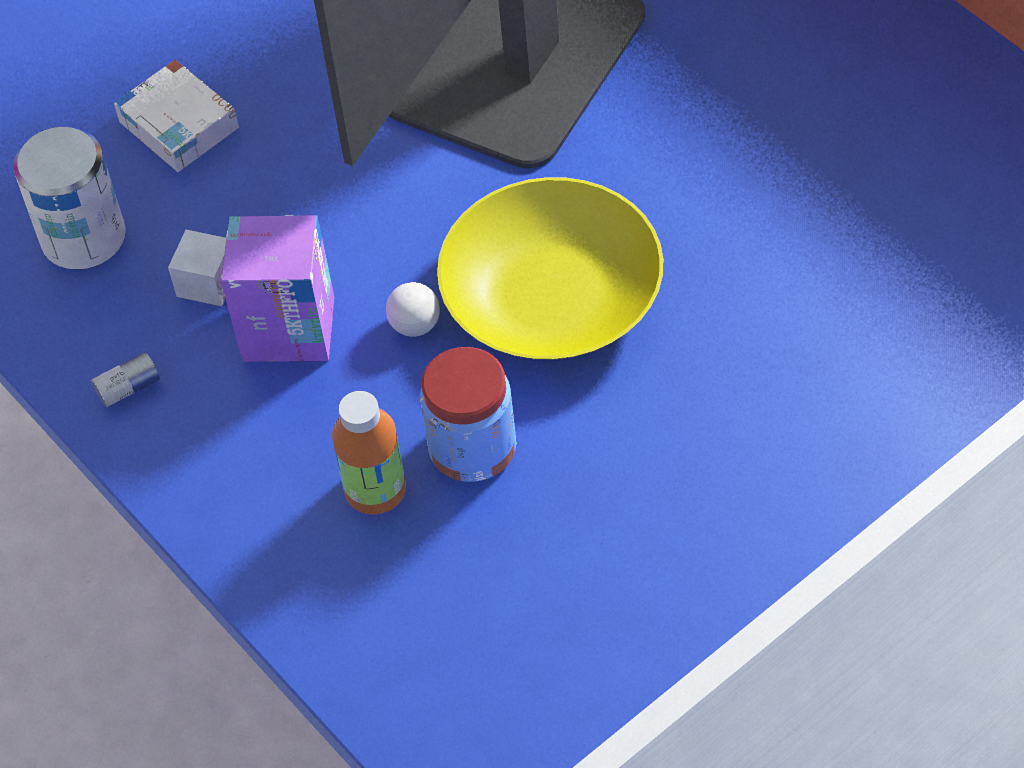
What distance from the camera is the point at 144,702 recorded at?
2.690 metres

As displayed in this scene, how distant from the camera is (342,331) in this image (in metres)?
2.096

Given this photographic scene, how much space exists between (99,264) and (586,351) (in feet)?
1.437

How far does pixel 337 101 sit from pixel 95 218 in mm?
277

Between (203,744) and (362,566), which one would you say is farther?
(203,744)

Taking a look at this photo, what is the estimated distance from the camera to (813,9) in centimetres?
226.3

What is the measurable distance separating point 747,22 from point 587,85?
16.4 cm

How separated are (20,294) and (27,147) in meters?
0.132

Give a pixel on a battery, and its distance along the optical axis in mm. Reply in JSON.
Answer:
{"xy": [125, 379], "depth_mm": 2053}

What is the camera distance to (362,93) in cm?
197.3

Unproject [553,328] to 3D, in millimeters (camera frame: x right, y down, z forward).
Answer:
(34, -46, 2079)

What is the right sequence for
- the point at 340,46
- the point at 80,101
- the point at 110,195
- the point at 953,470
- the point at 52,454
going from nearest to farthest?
1. the point at 953,470
2. the point at 340,46
3. the point at 110,195
4. the point at 80,101
5. the point at 52,454

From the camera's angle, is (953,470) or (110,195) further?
(110,195)

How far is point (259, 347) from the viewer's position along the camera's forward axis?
6.778 ft

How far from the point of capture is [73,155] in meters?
2.078

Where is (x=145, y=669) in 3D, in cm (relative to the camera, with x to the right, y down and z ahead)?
(-39.6, 30.9, 271.2)

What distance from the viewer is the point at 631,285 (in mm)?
2087

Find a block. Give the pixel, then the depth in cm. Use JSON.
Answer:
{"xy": [199, 268], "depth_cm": 209.0}

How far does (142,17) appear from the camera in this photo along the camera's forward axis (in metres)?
2.310
